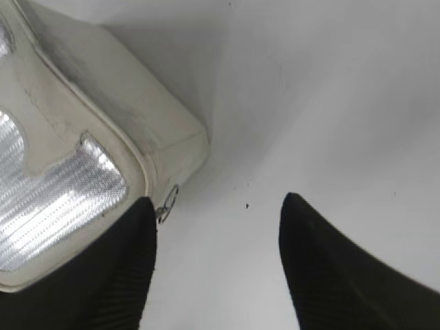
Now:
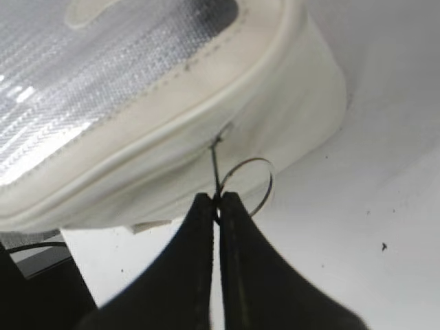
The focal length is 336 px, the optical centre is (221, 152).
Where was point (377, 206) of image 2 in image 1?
[243, 194]
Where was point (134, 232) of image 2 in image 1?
hidden
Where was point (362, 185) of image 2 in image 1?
[233, 184]
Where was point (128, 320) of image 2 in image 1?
on the gripper
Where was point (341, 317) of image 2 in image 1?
on the gripper
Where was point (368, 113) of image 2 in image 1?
[228, 141]
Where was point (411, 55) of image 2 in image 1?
[243, 104]
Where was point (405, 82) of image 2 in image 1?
[244, 121]
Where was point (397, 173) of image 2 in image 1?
[249, 174]
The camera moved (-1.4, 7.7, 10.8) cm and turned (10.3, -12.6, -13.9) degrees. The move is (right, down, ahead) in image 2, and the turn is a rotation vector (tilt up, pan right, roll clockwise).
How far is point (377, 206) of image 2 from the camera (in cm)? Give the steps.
Match in image 1: (243, 194)
Lens distortion: small
Without the rotation = (243, 194) rotated by (-10.3, 12.6, 13.9) degrees = (302, 274)
Parallax in x = 302 − 377 = -75 px
Pixels from centre = 302 − 221 = 81 px
Depth = (focal length × move right − pixels from centre × move ahead) ÷ parallax = (336 × (-1.4) − 81 × 10.8) ÷ (-75) = (-470.4 − 874.8) ÷ (-75) = -1345.2 ÷ (-75) = 17.9 cm
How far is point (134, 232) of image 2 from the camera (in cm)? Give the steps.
Match in image 1: hidden, so can't triangulate
Depth ≈ 23.9 cm
